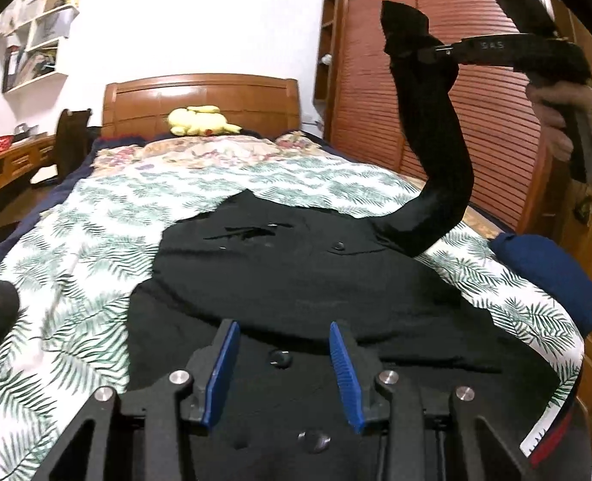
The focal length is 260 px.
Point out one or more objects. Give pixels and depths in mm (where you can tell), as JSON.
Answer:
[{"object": "folded blue cloth", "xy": [546, 274]}, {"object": "leaf-patterned bedspread", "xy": [87, 257], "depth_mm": 367}, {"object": "wooden headboard", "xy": [203, 98], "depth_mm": 1572}, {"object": "yellow plush toy", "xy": [198, 122], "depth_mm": 1451}, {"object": "large black coat", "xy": [310, 283], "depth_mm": 376}, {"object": "sleeve", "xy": [435, 146]}]

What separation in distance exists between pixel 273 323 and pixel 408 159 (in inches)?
43.98

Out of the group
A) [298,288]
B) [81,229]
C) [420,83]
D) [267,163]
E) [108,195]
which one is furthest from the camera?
[267,163]

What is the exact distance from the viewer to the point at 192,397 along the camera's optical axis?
0.06 m

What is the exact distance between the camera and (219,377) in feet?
0.25

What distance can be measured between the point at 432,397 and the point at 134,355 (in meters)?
0.26

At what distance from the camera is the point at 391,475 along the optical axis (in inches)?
1.47

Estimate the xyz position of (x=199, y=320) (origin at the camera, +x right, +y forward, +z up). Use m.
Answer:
(-0.108, 0.274, -0.089)

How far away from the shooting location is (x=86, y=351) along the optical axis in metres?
0.21

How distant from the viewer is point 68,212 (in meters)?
0.53

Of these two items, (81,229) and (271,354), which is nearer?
(271,354)

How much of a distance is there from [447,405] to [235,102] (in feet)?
6.50

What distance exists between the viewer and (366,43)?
1208 millimetres

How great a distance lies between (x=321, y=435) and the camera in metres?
0.17

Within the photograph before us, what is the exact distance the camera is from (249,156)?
4.205ft

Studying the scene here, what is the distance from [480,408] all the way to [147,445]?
0.09 meters

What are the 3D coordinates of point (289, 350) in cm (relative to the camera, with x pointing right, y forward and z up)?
(-0.6, 25.5, -11.3)

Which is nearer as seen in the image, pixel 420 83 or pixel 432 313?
pixel 420 83
